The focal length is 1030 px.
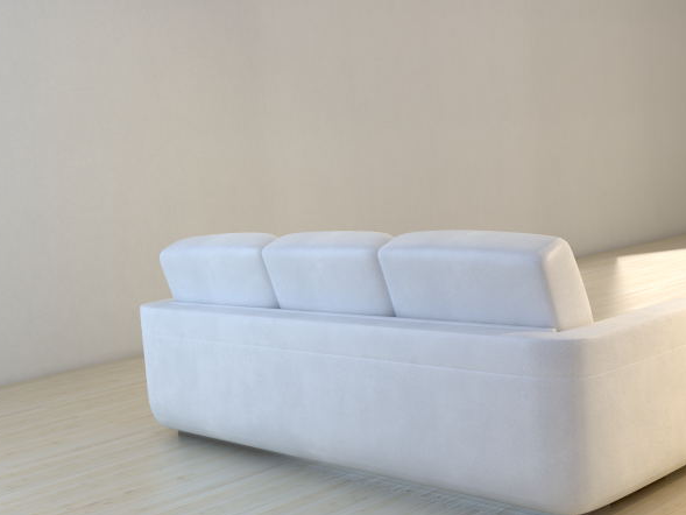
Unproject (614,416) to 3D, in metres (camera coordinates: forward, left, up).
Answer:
(2.99, -0.77, -0.45)

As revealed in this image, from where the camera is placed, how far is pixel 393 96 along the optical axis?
26.5 ft

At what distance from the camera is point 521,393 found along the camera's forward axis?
299 cm

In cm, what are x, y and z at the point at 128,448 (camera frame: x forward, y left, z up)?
(421, 89, -79)

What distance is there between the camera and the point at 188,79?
6.65 meters

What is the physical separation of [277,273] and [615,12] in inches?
300

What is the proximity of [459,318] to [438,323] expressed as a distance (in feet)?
0.23

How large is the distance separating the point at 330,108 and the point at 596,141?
3.65 meters

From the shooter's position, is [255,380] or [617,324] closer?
[617,324]

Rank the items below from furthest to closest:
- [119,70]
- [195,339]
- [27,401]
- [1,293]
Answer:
[119,70] > [1,293] > [27,401] > [195,339]

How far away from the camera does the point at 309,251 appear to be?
3.63 metres

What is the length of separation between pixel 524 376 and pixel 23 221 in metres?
3.72

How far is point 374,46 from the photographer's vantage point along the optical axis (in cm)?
792

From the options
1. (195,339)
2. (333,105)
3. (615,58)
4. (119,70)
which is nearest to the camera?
(195,339)

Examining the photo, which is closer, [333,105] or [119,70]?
[119,70]

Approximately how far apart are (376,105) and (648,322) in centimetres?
506

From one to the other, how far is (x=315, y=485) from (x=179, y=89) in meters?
3.69

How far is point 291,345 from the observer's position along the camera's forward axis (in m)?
3.64

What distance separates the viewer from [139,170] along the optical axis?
638 centimetres

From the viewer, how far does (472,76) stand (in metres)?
8.79

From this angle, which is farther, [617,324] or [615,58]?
[615,58]

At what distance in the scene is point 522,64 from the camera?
9.30m

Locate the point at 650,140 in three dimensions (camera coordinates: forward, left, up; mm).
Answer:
(10947, -3147, 1198)
